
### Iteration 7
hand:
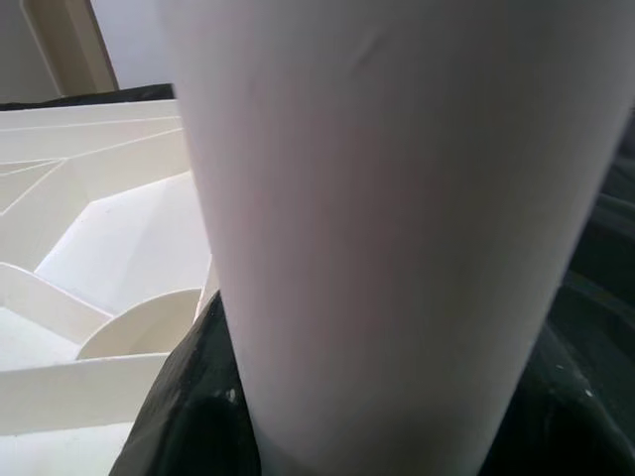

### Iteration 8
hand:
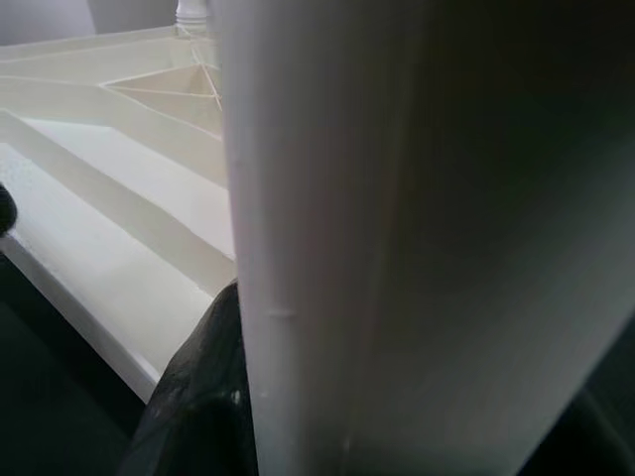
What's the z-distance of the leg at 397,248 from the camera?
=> 48 millimetres
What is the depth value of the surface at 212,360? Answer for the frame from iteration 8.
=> 61 millimetres
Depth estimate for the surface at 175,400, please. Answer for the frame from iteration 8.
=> 58 millimetres
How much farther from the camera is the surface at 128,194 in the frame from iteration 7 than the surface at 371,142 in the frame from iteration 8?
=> 200 millimetres
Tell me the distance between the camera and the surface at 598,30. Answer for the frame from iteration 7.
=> 38 millimetres
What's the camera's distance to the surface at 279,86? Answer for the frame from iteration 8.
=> 44 millimetres
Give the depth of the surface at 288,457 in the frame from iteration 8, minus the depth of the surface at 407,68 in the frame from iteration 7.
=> 24 millimetres
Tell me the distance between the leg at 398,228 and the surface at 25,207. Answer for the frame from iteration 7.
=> 239 millimetres
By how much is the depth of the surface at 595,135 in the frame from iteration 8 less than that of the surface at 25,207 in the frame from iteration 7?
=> 175 millimetres
